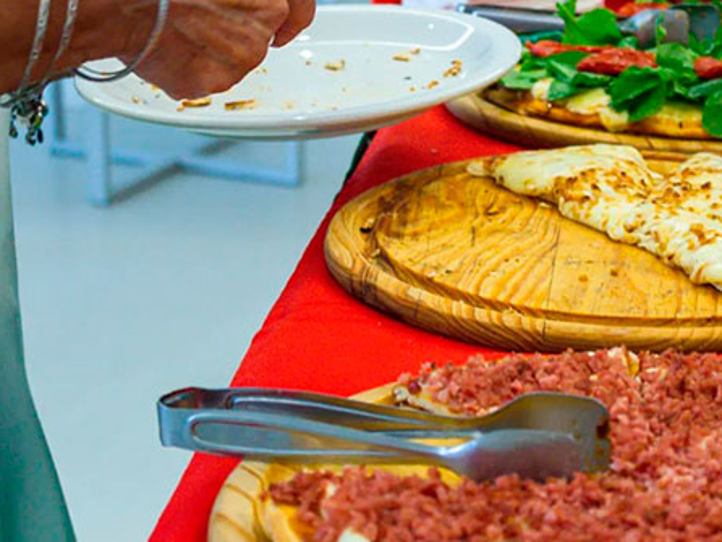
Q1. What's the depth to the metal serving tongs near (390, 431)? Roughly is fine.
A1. ~84 cm.

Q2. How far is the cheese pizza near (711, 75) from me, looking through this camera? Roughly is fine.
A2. ~129 cm.

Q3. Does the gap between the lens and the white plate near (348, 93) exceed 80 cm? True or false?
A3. True.

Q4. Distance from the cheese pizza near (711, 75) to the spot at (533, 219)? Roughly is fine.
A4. ~24 cm.

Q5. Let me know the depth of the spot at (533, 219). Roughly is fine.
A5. ~112 cm.

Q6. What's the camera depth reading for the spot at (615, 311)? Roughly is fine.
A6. ~100 cm.

